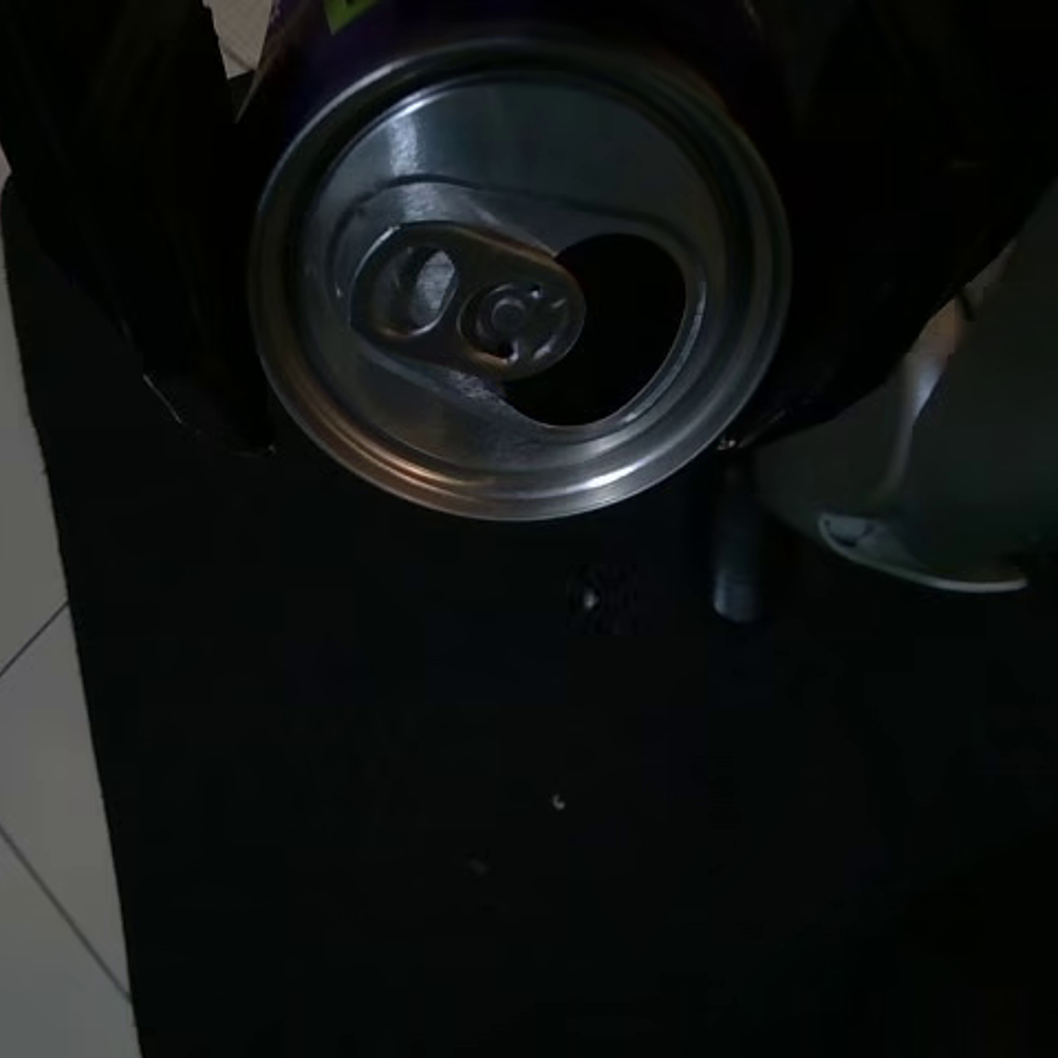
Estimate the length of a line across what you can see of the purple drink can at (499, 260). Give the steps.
Real size ≈ 5.0 cm
Endpoints: (252, 260), (787, 260)
Size in the image = 787 - 252 = 535 px
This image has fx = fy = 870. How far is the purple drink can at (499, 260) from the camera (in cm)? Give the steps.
Depth = focal length × real size / size in the image = 870 × 5.0 / 535 = 8.1 cm
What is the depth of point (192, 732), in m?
0.65
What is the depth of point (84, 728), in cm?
66.7
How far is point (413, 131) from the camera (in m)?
0.07
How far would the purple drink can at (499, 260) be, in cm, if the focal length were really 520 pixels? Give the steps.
Depth = focal length × real size / size in the image = 520 × 5.0 / 535 = 4.9 cm
